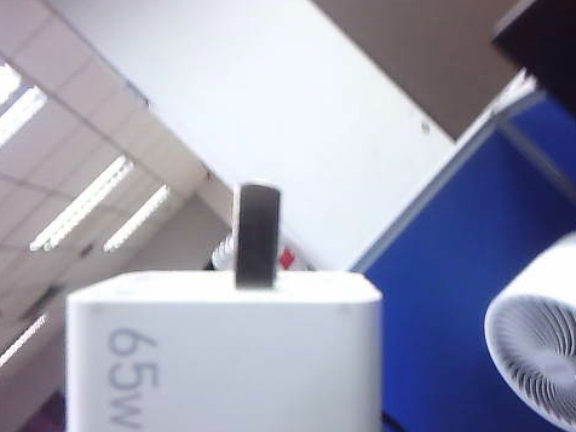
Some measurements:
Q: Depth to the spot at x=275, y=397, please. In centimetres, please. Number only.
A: 7.8
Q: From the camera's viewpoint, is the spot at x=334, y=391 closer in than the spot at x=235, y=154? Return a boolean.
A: true
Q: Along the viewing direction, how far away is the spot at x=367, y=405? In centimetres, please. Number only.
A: 8.0
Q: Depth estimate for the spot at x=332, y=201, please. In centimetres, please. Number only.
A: 243.8
